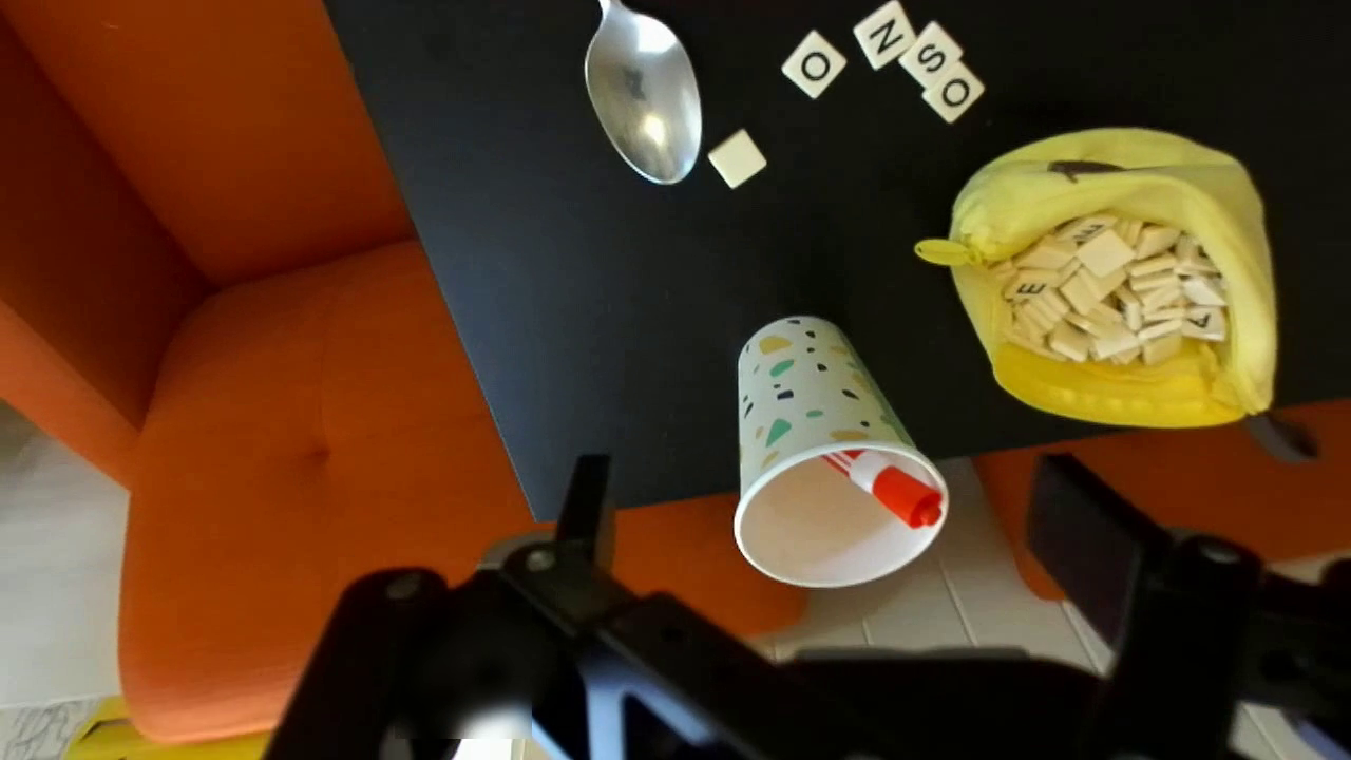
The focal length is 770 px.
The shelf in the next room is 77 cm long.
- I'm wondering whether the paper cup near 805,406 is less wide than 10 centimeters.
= yes
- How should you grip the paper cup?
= Gently, so it isn't crushed.
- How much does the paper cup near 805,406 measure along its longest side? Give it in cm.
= 11.8
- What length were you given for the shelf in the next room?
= 77 cm
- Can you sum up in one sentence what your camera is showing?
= A black tabletop with orange seating beside it holds a metal spoon, some letter tiles, a yellow pouch full of tiles, and a patterned paper cup with a red and white marker in it.
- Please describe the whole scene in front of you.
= I'm looking down at a black table with a metal spoon, a few loose letter tiles and an open yellow pouch filled with more tiles. Near the table's edge is a speckled paper cup with a red-capped marker inside. Orange upholstered seating and a light floor are visible around the table, and my dark gripper is at the bottom of the view.
